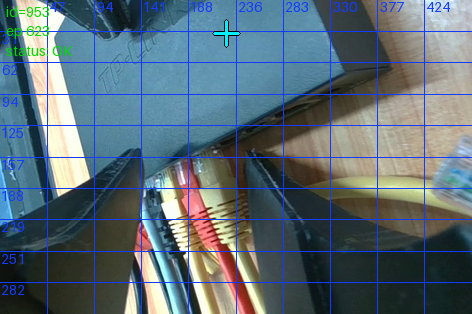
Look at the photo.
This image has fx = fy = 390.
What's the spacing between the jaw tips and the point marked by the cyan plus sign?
Roughly 5 centimeters

